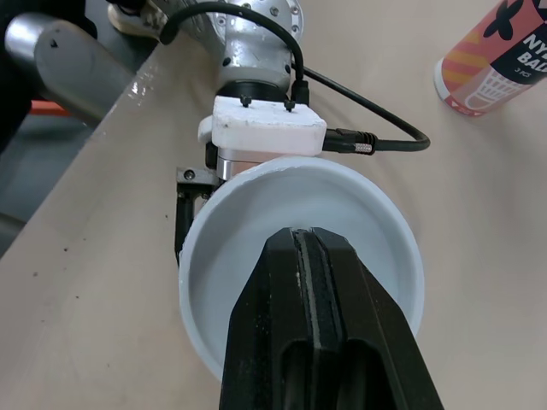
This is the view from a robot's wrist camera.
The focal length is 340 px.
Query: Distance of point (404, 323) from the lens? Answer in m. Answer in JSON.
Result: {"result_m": 0.062}
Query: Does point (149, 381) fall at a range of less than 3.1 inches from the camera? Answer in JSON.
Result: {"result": false}
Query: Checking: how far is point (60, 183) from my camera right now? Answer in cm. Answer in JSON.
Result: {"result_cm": 20.8}
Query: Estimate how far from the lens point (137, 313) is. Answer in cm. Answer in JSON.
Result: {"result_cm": 19.9}
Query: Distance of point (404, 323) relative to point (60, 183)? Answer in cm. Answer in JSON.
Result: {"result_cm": 21.9}
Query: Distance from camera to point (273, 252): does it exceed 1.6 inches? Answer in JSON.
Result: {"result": true}
